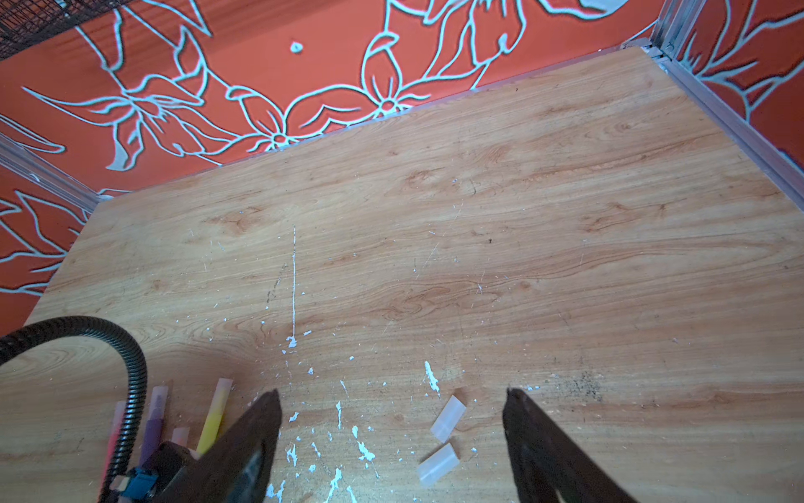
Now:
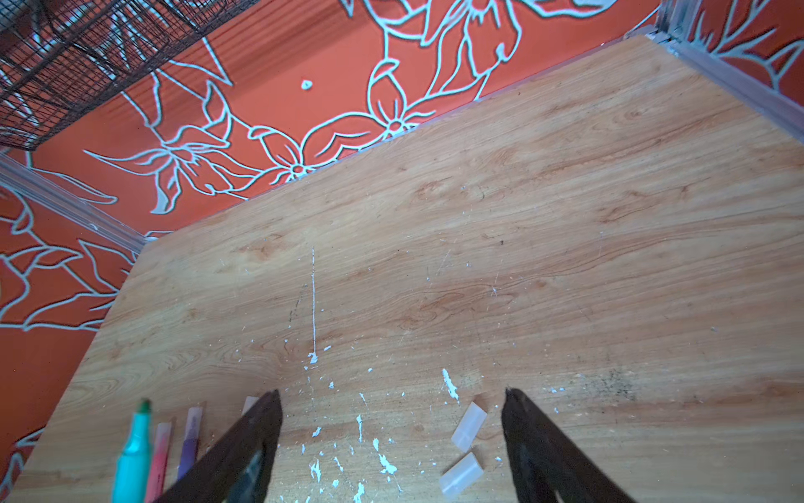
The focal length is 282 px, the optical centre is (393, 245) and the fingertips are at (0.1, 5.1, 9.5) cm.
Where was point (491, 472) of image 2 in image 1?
[466, 462]
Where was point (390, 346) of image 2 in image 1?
[374, 335]
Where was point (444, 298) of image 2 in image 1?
[430, 291]
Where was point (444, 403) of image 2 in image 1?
[424, 394]
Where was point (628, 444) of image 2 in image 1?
[592, 440]
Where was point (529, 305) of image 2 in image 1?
[512, 305]
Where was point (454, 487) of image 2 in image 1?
[432, 475]
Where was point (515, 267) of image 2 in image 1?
[501, 267]
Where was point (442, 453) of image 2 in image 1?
[420, 443]
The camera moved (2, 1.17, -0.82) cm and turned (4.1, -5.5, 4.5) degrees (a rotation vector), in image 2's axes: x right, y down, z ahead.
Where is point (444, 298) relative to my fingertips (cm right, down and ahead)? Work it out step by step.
Same point in image 1: (430, 291)
Lens distortion: small
With the camera's turn undone = (430, 291) rotated by (-4.1, 5.5, -4.5) degrees = (463, 309)
Disparity in x = 463 - 444 = 19 px
Pixels from centre = 463 - 393 = 70 px
Depth = (focal length × move right - pixels from centre × move ahead) / disparity = (282 × 2 - 70 × (-0.82)) / 19 = (564 - (-57.4)) / 19 = 621.4 / 19 = 32.7 cm
Right of the camera ≈ 6.0 cm
Down from the camera ≈ 5.7 cm
From the fingertips = (right, down, depth) - fingertips = (6.0, 5.7, 32.7) - (0.1, 5.1, 9.5) = (5.9, 0.6, 23.2) cm
Between the fingers? no
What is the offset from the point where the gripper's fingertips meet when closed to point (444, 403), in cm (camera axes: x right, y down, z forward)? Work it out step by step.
Same point in image 1: (424, 394)
Lens distortion: small
With the camera's turn undone = (424, 394) rotated by (-4.1, 5.5, -4.5) degrees = (467, 420)
Disparity in x = 467 - 444 = 23 px
Pixels from centre = 467 - 393 = 74 px
Depth = (focal length × move right - pixels from centre × move ahead) / disparity = (282 × 2 - 74 × (-0.82)) / 23 = (564 - (-60.68)) / 23 = 624.68 / 23 = 27.2 cm
Right of the camera ≈ 4.9 cm
Down from the camera ≈ 14.2 cm
From the fingertips = (right, down, depth) - fingertips = (4.9, 14.2, 27.2) - (0.1, 5.1, 9.5) = (4.8, 9.1, 17.7) cm
Between the fingers? no
